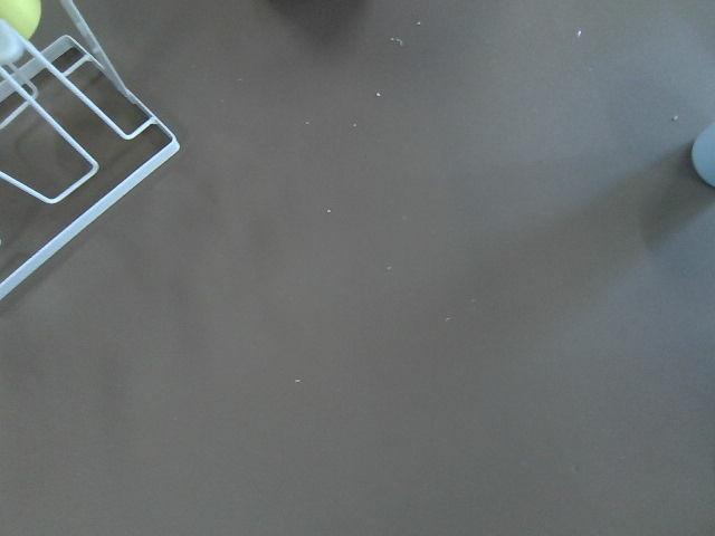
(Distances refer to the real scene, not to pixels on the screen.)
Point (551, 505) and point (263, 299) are 25.8 centimetres apart.
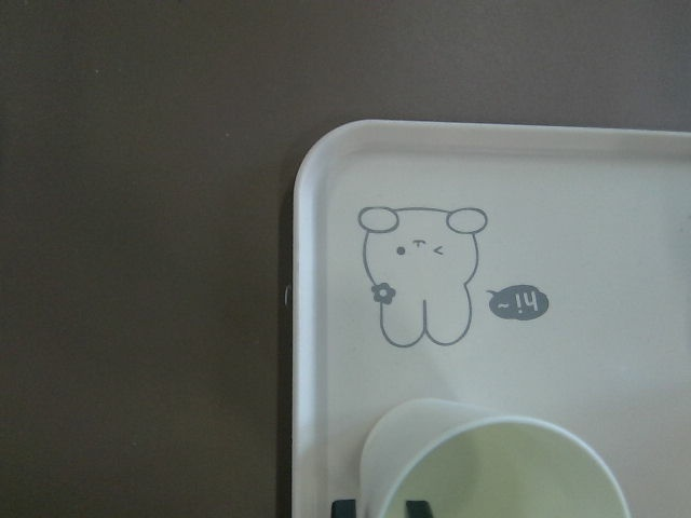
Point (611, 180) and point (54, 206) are 25.4 centimetres apart.
